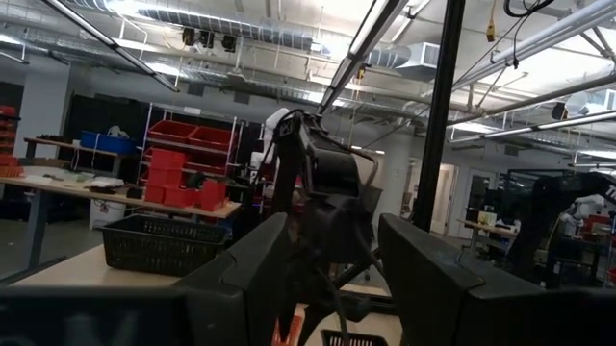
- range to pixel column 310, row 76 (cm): 453
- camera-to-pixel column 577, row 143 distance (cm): 486
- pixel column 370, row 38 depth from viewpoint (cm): 273
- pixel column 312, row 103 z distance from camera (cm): 528
